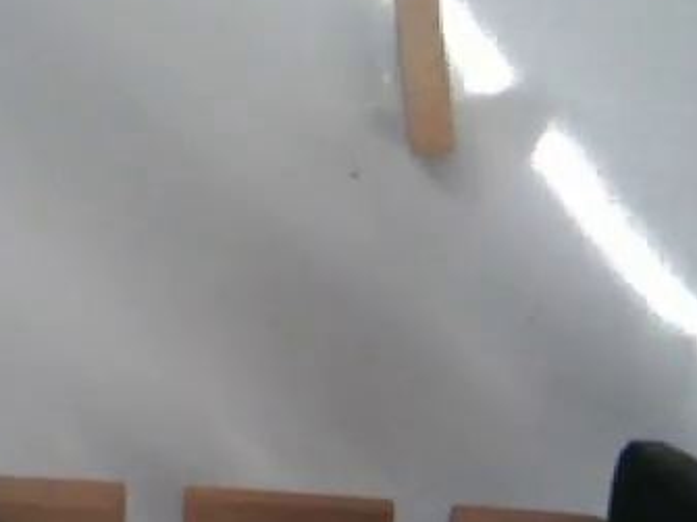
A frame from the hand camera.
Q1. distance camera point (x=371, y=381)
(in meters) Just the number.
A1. 0.173

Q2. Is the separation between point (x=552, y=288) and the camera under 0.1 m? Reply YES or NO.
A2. NO.

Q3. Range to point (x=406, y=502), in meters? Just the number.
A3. 0.176

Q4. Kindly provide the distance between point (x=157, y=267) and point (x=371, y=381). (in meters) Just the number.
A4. 0.041

